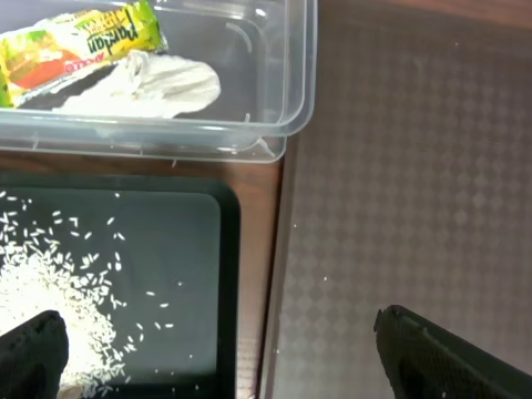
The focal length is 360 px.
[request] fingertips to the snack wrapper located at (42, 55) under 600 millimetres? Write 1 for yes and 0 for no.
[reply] 1
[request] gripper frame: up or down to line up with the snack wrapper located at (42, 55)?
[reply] up
